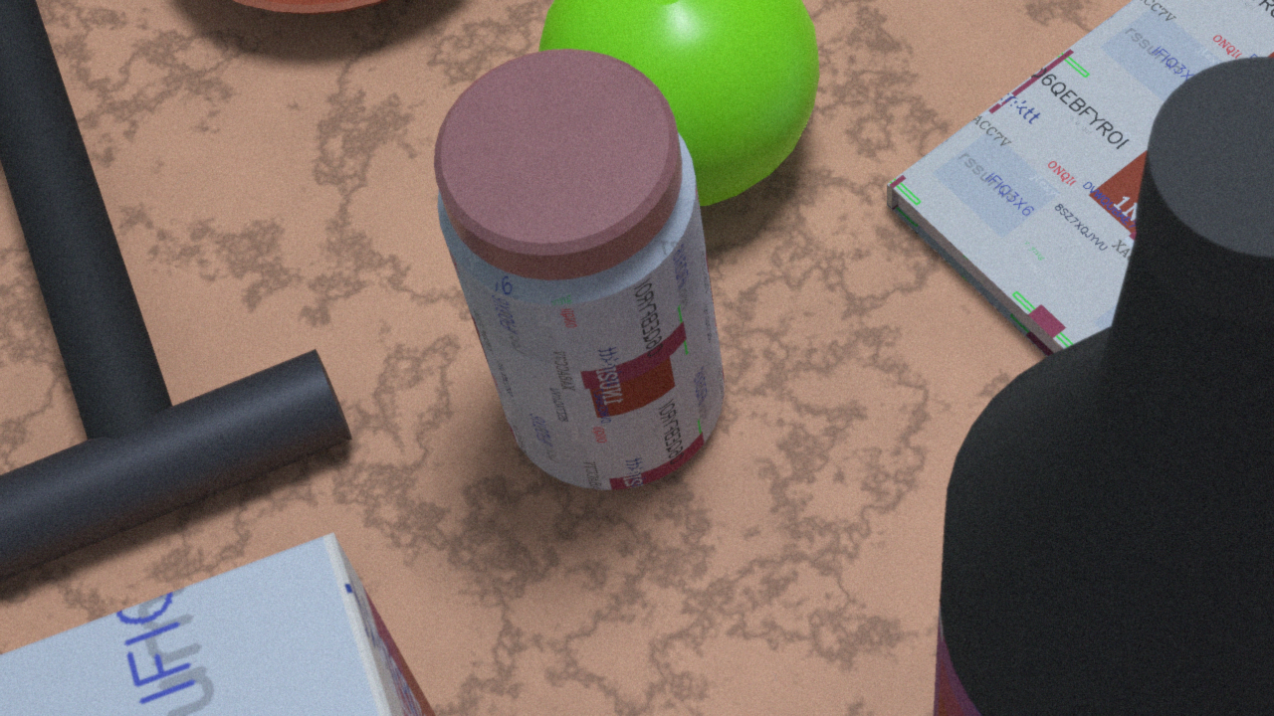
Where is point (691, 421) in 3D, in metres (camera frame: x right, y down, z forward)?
(0.014, 0.017, 0.573)

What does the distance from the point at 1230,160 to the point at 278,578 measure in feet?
0.55

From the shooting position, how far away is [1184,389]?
30.1 centimetres

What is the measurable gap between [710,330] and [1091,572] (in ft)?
0.74

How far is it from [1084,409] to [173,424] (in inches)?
12.52

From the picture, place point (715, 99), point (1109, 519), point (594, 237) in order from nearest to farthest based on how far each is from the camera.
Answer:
1. point (1109, 519)
2. point (594, 237)
3. point (715, 99)

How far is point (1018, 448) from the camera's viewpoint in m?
0.35

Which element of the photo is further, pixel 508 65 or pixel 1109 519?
pixel 508 65

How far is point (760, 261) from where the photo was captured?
0.62 meters

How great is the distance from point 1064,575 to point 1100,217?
0.27 meters

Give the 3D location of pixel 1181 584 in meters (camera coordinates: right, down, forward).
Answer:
(0.084, 0.035, 0.335)

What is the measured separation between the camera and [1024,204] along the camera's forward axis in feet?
1.99

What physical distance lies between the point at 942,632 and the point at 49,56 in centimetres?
37.4

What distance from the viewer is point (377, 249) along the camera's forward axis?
638 millimetres

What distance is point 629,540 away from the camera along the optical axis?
0.59 meters

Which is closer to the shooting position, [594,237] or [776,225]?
[594,237]

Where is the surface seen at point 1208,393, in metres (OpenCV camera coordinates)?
(0.078, 0.005, 0.299)

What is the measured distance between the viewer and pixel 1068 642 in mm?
352

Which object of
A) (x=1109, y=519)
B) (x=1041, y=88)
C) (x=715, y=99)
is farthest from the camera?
(x=1041, y=88)

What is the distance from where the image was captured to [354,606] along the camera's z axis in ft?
1.15

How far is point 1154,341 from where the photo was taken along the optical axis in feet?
0.98

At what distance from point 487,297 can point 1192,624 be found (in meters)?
0.21

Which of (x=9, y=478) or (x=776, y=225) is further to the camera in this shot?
(x=776, y=225)
